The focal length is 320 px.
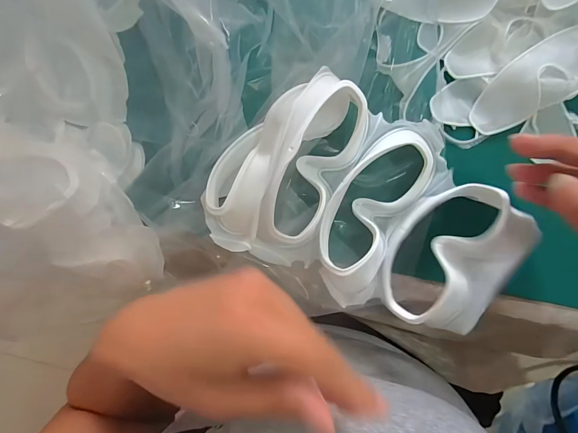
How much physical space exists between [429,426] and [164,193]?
267 mm

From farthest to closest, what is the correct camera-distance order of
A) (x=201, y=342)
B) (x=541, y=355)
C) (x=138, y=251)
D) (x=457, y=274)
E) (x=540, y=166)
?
(x=541, y=355) > (x=138, y=251) > (x=457, y=274) > (x=540, y=166) > (x=201, y=342)

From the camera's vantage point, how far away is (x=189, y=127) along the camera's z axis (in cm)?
25.0

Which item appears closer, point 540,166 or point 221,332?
point 221,332

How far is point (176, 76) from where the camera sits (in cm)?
22.9

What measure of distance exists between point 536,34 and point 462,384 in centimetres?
35.0

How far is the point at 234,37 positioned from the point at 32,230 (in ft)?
0.642

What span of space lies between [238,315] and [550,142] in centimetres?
21.7

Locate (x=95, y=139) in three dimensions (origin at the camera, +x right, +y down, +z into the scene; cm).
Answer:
(-16.9, -6.8, 28.4)

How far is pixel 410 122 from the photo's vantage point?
0.929 feet

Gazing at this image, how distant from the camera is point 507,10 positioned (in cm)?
27.3

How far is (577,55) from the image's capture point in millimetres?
264

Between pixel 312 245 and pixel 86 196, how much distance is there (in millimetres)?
183

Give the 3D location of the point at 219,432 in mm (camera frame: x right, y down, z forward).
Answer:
(-41, 128, 192)

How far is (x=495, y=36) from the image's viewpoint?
27.1 centimetres

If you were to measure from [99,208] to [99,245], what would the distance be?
1.12 inches

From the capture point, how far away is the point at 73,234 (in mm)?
240

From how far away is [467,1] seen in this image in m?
0.272

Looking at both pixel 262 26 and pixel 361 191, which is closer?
pixel 262 26

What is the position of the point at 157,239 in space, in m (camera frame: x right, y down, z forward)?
(-0.118, 0.021, 0.291)

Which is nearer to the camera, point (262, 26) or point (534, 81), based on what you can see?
point (262, 26)

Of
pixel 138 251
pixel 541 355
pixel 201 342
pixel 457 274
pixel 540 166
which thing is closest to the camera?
pixel 201 342

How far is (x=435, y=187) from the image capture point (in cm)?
28.4
